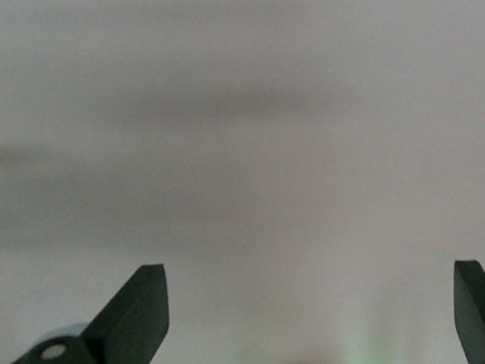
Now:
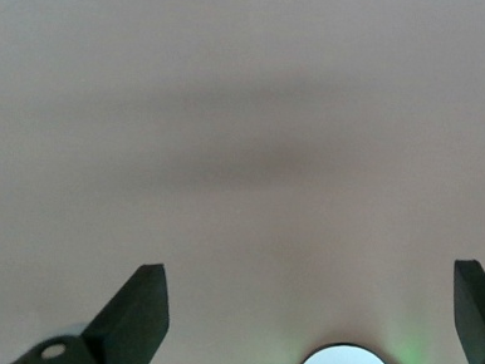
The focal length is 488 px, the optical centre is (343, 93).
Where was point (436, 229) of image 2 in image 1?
[406, 267]
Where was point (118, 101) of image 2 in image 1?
[51, 123]
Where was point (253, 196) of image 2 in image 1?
[207, 229]
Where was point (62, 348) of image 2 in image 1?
on the gripper
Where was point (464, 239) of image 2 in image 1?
[434, 277]
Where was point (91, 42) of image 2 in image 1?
[15, 55]
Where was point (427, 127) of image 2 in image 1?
[403, 163]
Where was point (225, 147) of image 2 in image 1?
[176, 177]
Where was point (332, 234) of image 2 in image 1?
[293, 269]
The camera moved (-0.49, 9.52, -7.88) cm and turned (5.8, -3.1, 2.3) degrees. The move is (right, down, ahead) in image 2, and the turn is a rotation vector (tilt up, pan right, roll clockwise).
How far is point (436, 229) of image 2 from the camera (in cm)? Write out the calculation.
Match in image 1: (406, 267)
Lens distortion: small
With the camera's turn undone = (406, 267) rotated by (-5.8, 3.1, -2.3) degrees = (445, 323)
Disparity in y = 323 - 229 = 94 px
Pixels from centre = 323 - 93 = 230 px
Depth = (focal length * move down - pixels from centre * move ahead) / disparity = (488 * 9.52 - 230 * (-7.88)) / 94 = (4645.76 - (-1812.4)) / 94 = 6458.16 / 94 = 68.7 cm
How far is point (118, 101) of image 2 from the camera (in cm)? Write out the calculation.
Match in image 1: (51, 123)
Lens distortion: small
With the camera's turn undone = (51, 123) rotated by (-5.8, 3.1, -2.3) degrees = (85, 182)
Disparity in y = 182 - 101 = 81 px
Pixels from centre = 182 - 93 = 89 px
Depth = (focal length * move down - pixels from centre * move ahead) / disparity = (488 * 9.52 - 89 * (-7.88)) / 81 = (4645.76 - (-701.32)) / 81 = 5347.08 / 81 = 66.0 cm
